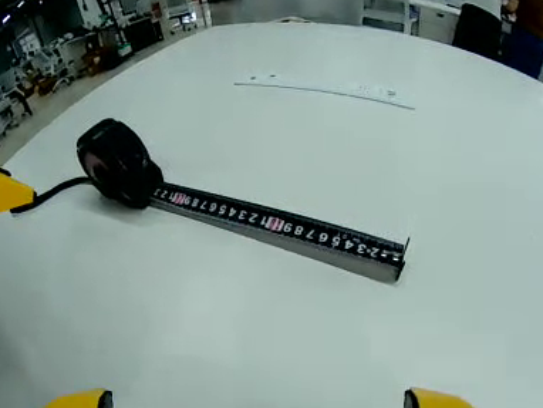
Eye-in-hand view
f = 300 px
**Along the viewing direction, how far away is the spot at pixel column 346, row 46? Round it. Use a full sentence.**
The spot at pixel column 346, row 46 lies at roughly 0.65 meters from the camera.

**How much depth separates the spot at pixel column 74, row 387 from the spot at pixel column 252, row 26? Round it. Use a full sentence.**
Relative to the camera, the spot at pixel column 252, row 26 is deeper than the spot at pixel column 74, row 387 by 0.75 meters.

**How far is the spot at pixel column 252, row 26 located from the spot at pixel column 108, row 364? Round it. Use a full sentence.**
As the crow flies, the spot at pixel column 252, row 26 to the spot at pixel column 108, row 364 is 1.04 meters.

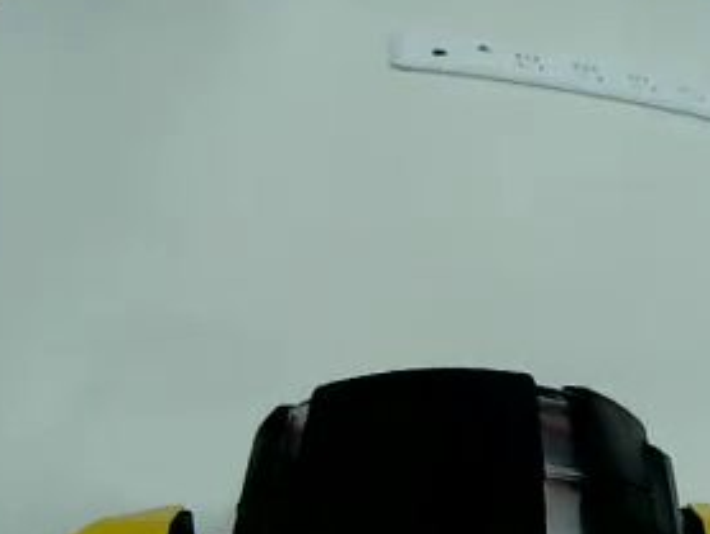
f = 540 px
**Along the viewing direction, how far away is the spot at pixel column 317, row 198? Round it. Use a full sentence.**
The spot at pixel column 317, row 198 lies at roughly 0.23 meters from the camera.

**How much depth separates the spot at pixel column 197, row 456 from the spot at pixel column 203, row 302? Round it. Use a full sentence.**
Relative to the camera, the spot at pixel column 203, row 302 is deeper than the spot at pixel column 197, row 456 by 0.04 meters.

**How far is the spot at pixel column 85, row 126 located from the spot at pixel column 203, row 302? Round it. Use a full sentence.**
As the crow flies, the spot at pixel column 85, row 126 to the spot at pixel column 203, row 302 is 0.15 meters.

